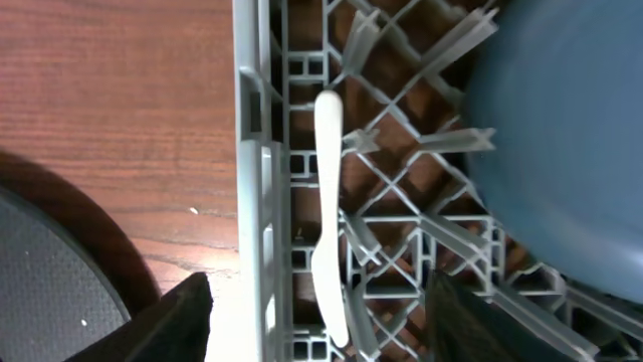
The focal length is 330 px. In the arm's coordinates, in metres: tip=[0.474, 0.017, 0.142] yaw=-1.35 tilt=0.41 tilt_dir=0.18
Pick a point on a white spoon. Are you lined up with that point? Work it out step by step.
White spoon: at (331, 231)
Spot straight below the gripper: (315, 222)
Error right in the picture ~ 0.010 m
Error up in the picture ~ -0.003 m
Picture right, in the arm's axes = (cos(yaw), sin(yaw)) = (cos(-1.35), sin(-1.35)) = (0.219, -0.976)
Picture up, in the arm's axes = (-sin(yaw), cos(yaw)) = (0.976, 0.219)
Move = error right * picture right + error up * picture up = 0.010 * (0.219, -0.976) + (-0.003) * (0.976, 0.219) = (-0.001, -0.010) m
Target = tip + move = (0.474, 0.017) + (-0.001, -0.010) = (0.473, 0.007) m
Length of the move = sqrt((-0.001)**2 + (-0.010)**2) = 0.010 m
Lined up (within 0.02 m)? 0.010 < 0.02, so yes
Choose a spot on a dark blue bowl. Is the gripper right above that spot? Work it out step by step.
Dark blue bowl: at (563, 132)
Spot straight below the gripper: (315, 222)
Error right in the picture ~ 0.109 m
Error up in the picture ~ 0.056 m
Picture right, in the arm's axes = (cos(yaw), sin(yaw)) = (cos(-1.35), sin(-1.35)) = (0.219, -0.976)
Picture up, in the arm's axes = (-sin(yaw), cos(yaw)) = (0.976, 0.219)
Move = error right * picture right + error up * picture up = 0.109 * (0.219, -0.976) + 0.056 * (0.976, 0.219) = (0.079, -0.094) m
Target = tip + move = (0.474, 0.017) + (0.079, -0.094) = (0.553, -0.077) m
Length of the move = sqrt(0.079**2 + (-0.094)**2) = 0.123 m
Lined up (within 0.02 m)? 0.123 >= 0.02, so no
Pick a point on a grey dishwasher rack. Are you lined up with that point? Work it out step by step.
Grey dishwasher rack: at (252, 151)
Spot straight below the gripper: (315, 222)
Error right in the picture ~ -0.029 m
Error up in the picture ~ 0.045 m
Picture right, in the arm's axes = (cos(yaw), sin(yaw)) = (cos(-1.35), sin(-1.35)) = (0.219, -0.976)
Picture up, in the arm's axes = (-sin(yaw), cos(yaw)) = (0.976, 0.219)
Move = error right * picture right + error up * picture up = -0.029 * (0.219, -0.976) + 0.045 * (0.976, 0.219) = (0.038, 0.038) m
Target = tip + move = (0.474, 0.017) + (0.038, 0.038) = (0.512, 0.055) m
Length of the move = sqrt(0.038**2 + 0.038**2) = 0.054 m
Lined up (within 0.02 m)? 0.054 >= 0.02, so no
